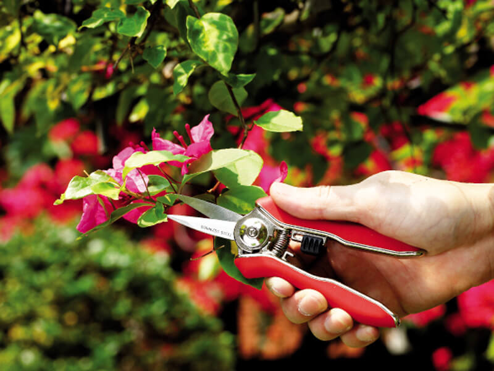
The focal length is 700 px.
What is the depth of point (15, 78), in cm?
56.4
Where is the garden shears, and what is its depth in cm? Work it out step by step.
Location: (283, 263)
Edge pixels: (170, 214), (399, 320)
Apparent size = sqrt((399 - 170)**2 + (320 - 214)**2) = 252 px
Physical size ~ 16.8 cm
Depth = focal length * physical size / apparent size = 700 * 16.8 / 252 = 46.7 cm
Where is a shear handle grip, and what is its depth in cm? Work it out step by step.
Location: (343, 232)
Edge pixels: (257, 204), (420, 254)
Apparent size = sqrt((420 - 257)**2 + (254 - 204)**2) = 170 px
Physical size ~ 11.4 cm
Depth = focal length * physical size / apparent size = 700 * 11.4 / 170 = 46.9 cm
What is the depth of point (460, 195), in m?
0.517
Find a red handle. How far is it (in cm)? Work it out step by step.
Location: (322, 285)
Edge pixels: (239, 256), (399, 321)
Apparent size = sqrt((399 - 239)**2 + (321 - 256)**2) = 173 px
Physical size ~ 11.4 cm
Depth = focal length * physical size / apparent size = 700 * 11.4 / 173 = 46.1 cm
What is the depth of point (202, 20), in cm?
41.7
